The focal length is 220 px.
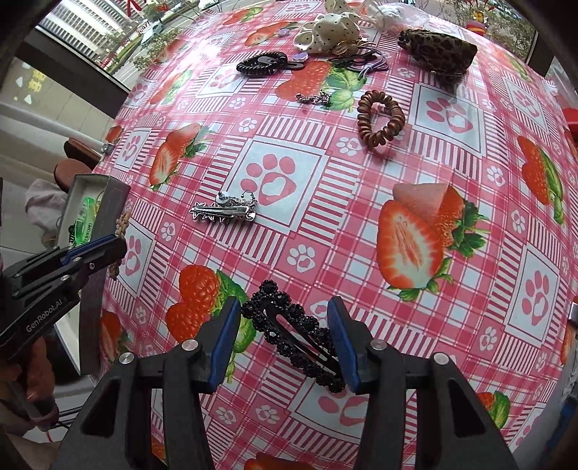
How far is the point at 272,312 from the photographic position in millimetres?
116

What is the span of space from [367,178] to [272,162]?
76mm

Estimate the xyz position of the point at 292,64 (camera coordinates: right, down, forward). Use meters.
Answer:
(0.011, -0.203, 0.187)

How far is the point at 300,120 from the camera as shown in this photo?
171 millimetres

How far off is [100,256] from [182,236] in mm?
78

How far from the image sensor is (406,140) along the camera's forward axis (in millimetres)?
141

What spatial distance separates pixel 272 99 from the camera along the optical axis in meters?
0.185

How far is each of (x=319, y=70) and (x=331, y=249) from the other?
189mm

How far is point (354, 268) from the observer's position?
0.457 feet

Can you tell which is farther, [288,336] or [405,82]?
[405,82]

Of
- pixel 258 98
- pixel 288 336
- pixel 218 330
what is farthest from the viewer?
pixel 258 98

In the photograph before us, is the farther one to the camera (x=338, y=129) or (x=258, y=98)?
(x=258, y=98)

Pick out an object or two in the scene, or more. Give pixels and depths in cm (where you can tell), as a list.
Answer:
- tray [108,206]: 20.9 cm
- black clip [294,334]

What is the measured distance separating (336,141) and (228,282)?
13.9cm

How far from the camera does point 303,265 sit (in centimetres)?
15.0

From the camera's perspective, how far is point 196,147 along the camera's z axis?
0.661 feet

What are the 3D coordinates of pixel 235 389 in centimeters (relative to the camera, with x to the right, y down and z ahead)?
(-3.8, 11.4, 14.8)

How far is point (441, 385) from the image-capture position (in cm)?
4.8
